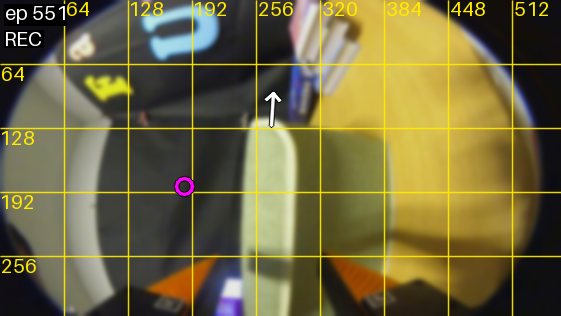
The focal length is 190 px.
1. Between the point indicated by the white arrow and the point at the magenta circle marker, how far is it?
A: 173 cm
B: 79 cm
B
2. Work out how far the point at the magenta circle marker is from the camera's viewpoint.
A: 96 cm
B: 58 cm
A
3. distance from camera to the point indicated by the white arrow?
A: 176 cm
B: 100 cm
B
